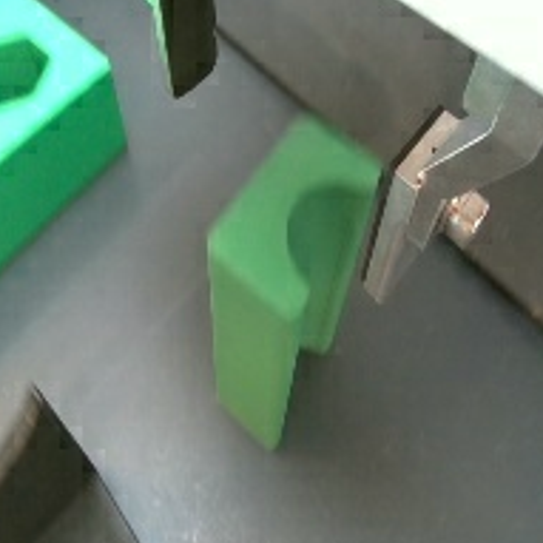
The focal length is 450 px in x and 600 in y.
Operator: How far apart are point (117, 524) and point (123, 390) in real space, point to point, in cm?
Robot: around 5.0cm
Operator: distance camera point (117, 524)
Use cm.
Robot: around 19.3cm
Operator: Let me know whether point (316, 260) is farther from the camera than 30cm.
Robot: no
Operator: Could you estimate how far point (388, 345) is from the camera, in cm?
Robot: around 24.3cm
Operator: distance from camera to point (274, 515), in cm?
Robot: around 20.5cm
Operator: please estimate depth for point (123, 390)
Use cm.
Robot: around 22.5cm
